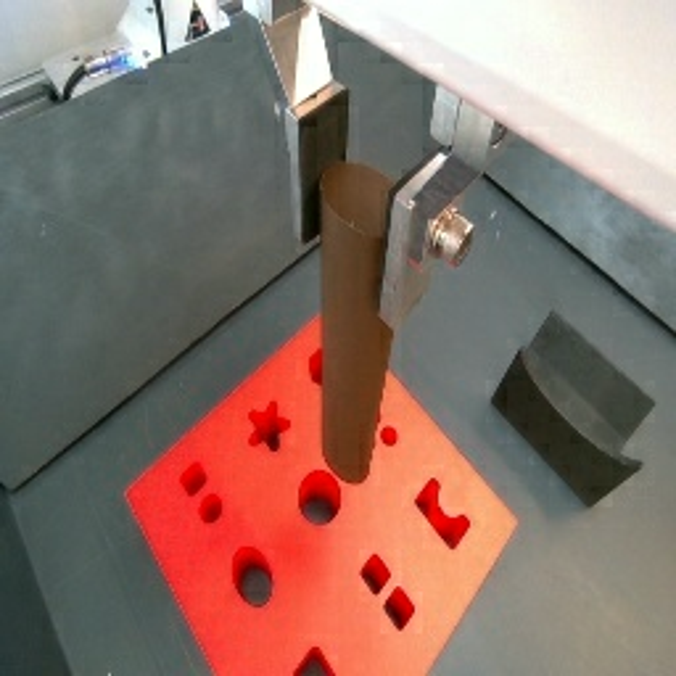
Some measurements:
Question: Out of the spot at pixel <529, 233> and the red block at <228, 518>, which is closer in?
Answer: The red block at <228, 518>.

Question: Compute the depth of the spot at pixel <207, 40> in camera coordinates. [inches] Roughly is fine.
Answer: About 17 inches.

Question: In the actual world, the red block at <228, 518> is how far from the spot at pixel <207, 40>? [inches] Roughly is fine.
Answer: About 14 inches.

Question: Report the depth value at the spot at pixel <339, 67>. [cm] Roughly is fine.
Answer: About 49 centimeters.

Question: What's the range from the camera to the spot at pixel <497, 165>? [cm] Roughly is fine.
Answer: About 60 centimeters.

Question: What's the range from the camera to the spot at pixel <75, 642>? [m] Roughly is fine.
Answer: About 0.33 meters.

